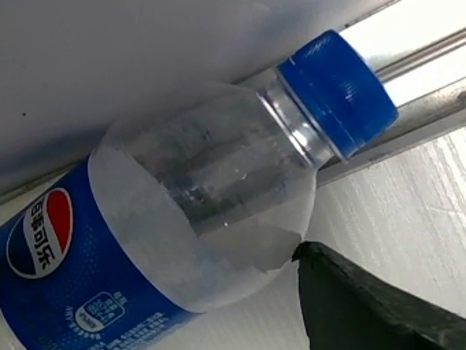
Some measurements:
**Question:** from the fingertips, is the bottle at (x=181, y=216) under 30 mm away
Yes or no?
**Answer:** Yes

